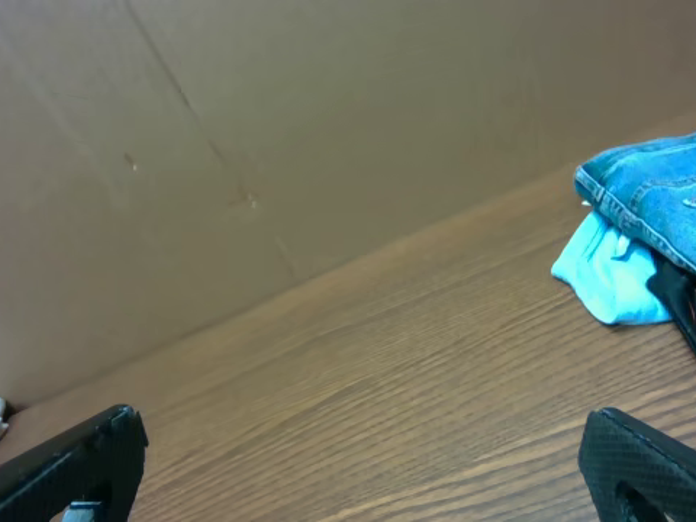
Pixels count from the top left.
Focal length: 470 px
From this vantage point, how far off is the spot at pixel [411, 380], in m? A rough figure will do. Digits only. 0.38
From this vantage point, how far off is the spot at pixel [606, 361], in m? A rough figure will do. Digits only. 0.31
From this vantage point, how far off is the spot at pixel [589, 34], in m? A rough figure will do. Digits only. 0.54
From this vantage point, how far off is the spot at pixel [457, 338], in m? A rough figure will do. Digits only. 0.40
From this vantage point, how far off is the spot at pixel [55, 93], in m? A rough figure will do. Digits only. 0.54
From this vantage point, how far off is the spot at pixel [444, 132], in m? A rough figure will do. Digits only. 0.58
